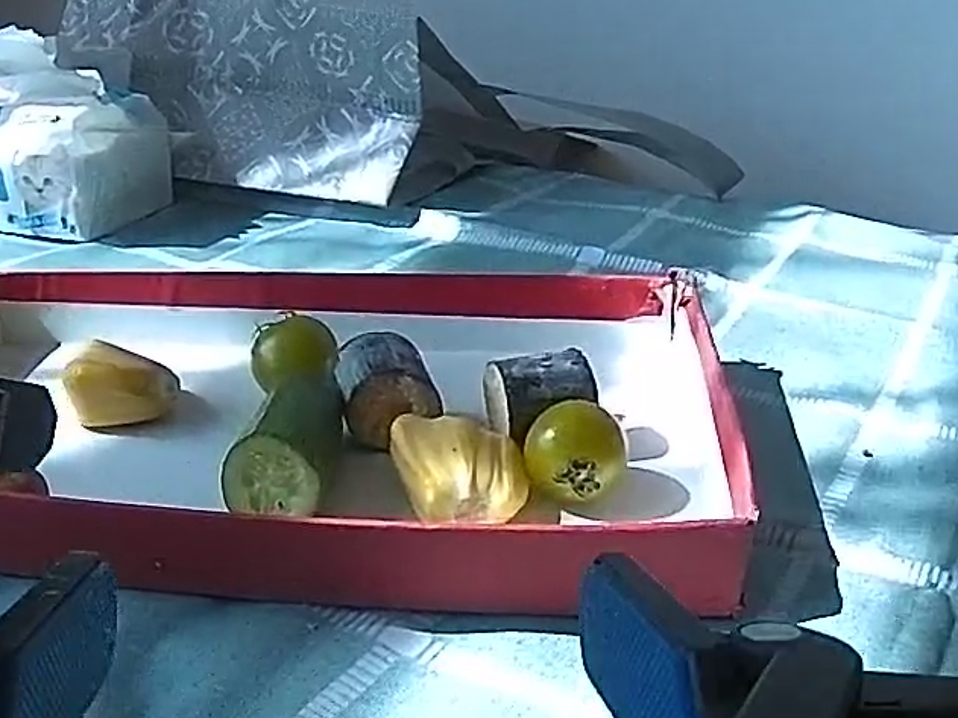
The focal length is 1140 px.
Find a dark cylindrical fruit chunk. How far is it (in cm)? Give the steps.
Pixel: (524, 384)
Edges: (486, 405), (595, 385)
Size in the image = sqrt((595 - 486)^2 + (405 - 385)^2) = 111 px
Real size ≈ 3.9 cm
Distance = focal length * real size / size in the image = 1140 * 3.9 / 111 = 40.1 cm
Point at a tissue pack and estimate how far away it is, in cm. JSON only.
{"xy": [69, 173], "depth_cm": 64.6}
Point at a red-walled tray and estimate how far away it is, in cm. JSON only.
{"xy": [650, 324], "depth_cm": 47.7}
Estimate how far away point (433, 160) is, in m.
0.702
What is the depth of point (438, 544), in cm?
31.5
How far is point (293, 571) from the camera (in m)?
0.326
